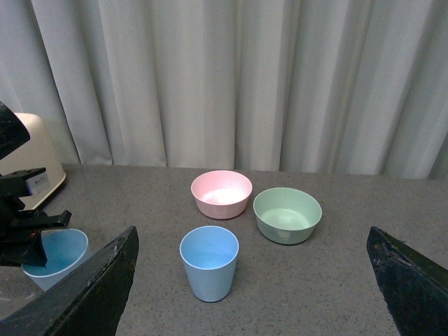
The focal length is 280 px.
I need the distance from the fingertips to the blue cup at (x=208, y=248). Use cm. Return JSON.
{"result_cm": 32.7}

